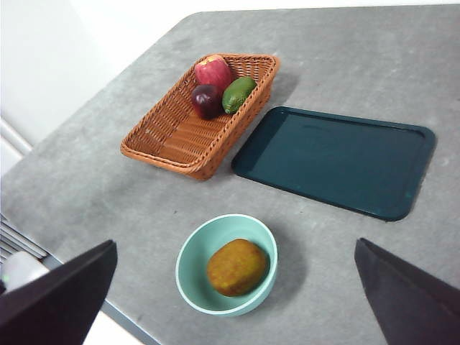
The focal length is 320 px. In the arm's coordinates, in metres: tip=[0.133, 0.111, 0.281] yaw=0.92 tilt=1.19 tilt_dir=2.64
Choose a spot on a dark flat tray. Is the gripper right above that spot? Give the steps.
Dark flat tray: pixel (337, 159)
Going straight down, the gripper lands: below the picture
Error right in the picture ≈ 0.068 m
Error up in the picture ≈ 0.283 m
Picture right, in the arm's axes = (cos(yaw), sin(yaw)) = (cos(0.92), sin(0.92)) = (0.606, 0.796)
Picture up, in the arm's axes = (-sin(yaw), cos(yaw)) = (-0.796, 0.606)
Move = error right · picture right + error up · picture up = 0.068 · (0.606, 0.796) + 0.283 · (-0.796, 0.606) = (-0.184, 0.226) m
New position = tip + move = (0.133, 0.111) + (-0.184, 0.226) = (-0.051, 0.337) m
Distance to move = √((-0.184)² + 0.226²) = 0.291 m
Lined up (within 0.02 m)? 0.291 ≥ 0.02, so no
